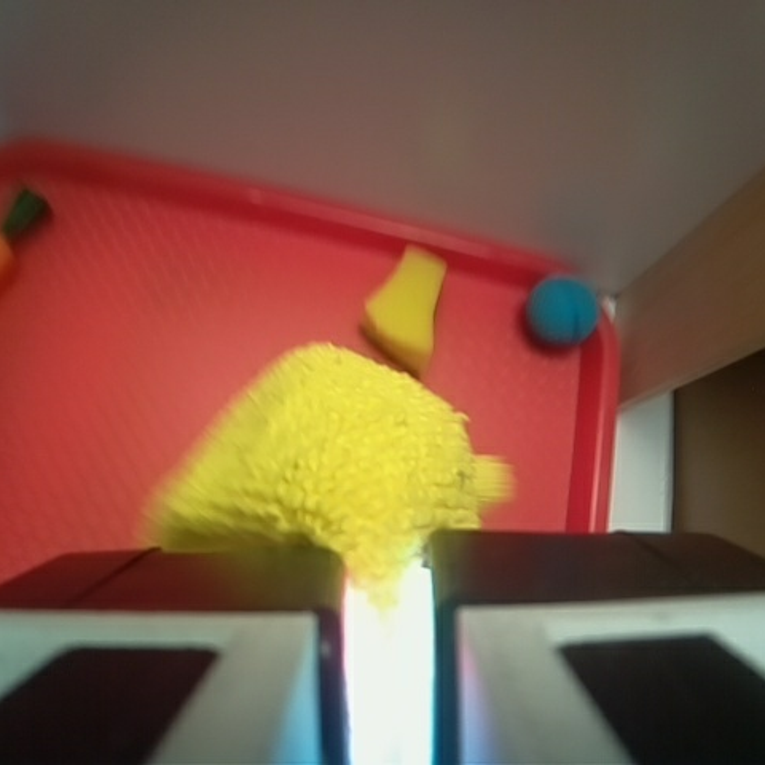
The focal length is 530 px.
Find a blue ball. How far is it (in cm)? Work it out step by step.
Pixel: (560, 303)
Edges: (526, 311), (596, 311)
Apparent span = 596 - 526 = 70 px
Actual span ≈ 3.8 cm
Distance = focal length * actual span / apparent span = 530 * 3.8 / 70 = 28.8 cm
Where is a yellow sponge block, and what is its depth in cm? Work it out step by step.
Pixel: (400, 309)
Edges: (393, 360), (412, 245)
Apparent span = sqrt((412 - 393)^2 + (360 - 245)^2) = 117 px
Actual span ≈ 6.8 cm
Distance = focal length * actual span / apparent span = 530 * 6.8 / 117 = 30.8 cm
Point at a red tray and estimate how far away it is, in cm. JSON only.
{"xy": [166, 279], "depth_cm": 31.2}
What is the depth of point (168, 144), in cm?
31.2
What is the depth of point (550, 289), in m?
0.296
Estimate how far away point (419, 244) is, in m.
0.325
